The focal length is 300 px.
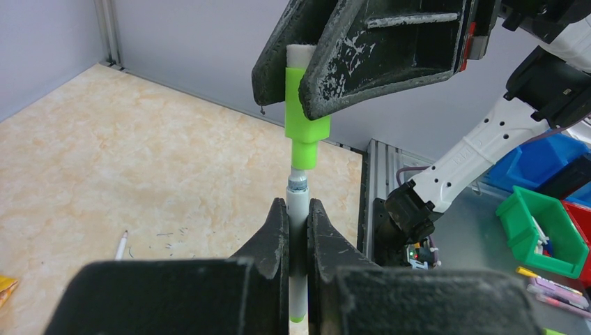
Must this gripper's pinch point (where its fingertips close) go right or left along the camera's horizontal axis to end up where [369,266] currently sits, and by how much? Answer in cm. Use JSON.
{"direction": "right", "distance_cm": 1.8}

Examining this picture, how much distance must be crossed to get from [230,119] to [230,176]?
0.185 m

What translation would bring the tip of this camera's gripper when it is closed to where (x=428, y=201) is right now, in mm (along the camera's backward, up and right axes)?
(-336, -35, 208)

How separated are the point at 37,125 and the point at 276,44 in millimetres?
689

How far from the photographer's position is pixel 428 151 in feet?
2.682

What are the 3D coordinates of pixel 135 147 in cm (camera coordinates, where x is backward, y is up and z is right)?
(-59.9, 4.0, -32.9)

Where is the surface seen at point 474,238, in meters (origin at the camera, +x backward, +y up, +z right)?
(-0.675, -0.160, 0.394)

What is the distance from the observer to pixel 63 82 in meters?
0.669

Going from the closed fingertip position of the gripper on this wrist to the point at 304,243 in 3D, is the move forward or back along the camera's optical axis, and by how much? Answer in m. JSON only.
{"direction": "back", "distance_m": 0.029}

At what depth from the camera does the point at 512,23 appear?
21.9 centimetres

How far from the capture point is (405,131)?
79.1 centimetres

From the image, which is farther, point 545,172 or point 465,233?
point 545,172

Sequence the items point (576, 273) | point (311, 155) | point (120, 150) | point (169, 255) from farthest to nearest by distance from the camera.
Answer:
point (576, 273) > point (120, 150) > point (169, 255) > point (311, 155)

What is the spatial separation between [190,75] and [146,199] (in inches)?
16.26

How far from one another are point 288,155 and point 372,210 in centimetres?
22.5

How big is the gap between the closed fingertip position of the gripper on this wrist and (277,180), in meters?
0.496

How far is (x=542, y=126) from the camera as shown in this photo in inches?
15.70

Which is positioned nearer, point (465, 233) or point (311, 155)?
point (311, 155)

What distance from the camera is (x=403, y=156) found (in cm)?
81.8

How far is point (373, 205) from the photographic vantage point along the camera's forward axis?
65.3 centimetres

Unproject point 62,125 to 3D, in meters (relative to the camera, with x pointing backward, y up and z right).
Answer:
(-0.585, 0.082, -0.468)

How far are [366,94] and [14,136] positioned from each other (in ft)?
2.286

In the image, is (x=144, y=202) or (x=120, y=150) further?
(x=120, y=150)

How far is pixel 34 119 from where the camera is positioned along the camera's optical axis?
1.897 ft

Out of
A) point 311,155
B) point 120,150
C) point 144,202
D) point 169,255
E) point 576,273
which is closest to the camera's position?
point 311,155

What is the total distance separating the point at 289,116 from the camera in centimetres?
9.8

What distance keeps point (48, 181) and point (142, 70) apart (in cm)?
43.4
